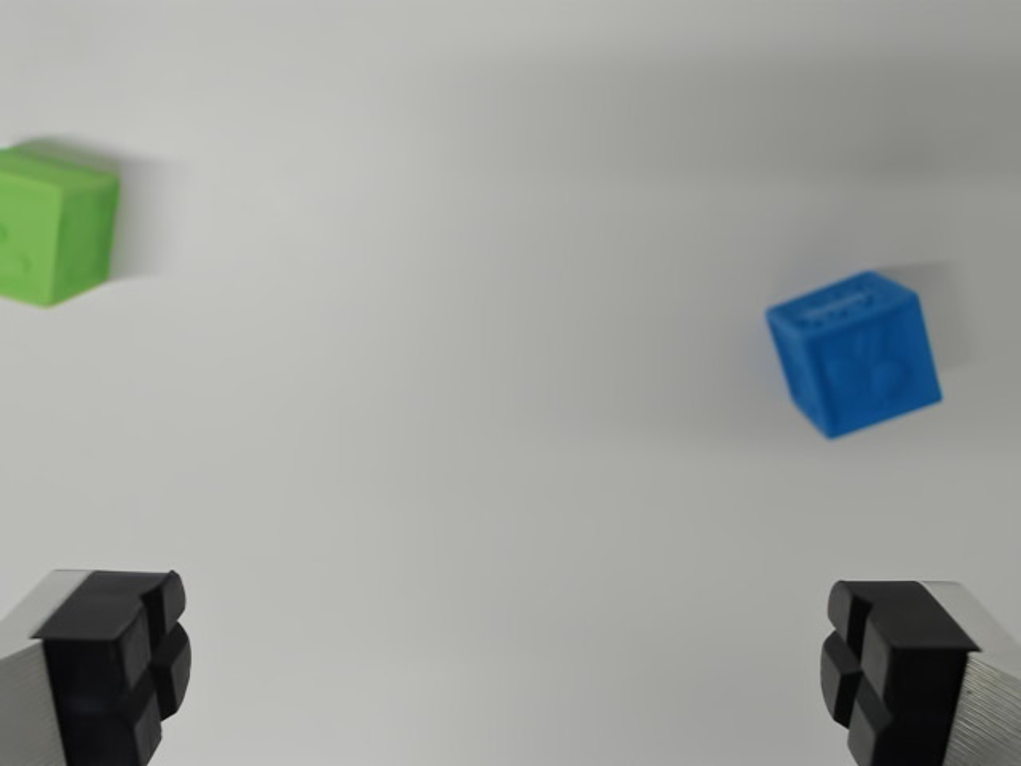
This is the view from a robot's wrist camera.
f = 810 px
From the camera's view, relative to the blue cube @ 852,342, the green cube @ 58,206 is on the left.
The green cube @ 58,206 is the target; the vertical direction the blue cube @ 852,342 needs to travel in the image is up.
